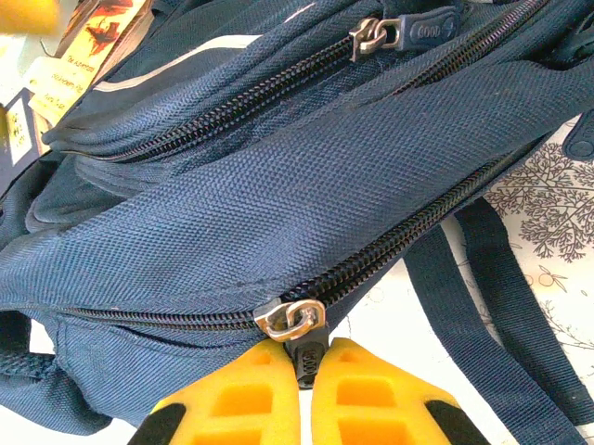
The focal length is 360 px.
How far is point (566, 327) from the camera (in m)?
0.181
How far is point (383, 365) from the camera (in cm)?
7.5
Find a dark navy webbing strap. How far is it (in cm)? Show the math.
Location: (524, 331)
Opposite edges: (496, 330), (539, 308)
Apparent size = sqrt((539 - 496)**2 + (330 - 308)**2) = 48 px
Physical size ~ 2.4 cm
Depth = focal length * physical size / apparent size = 360 * 2.4 / 48 = 18.0 cm
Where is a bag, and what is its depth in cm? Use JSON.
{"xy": [246, 173], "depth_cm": 7.5}
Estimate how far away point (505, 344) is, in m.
0.187
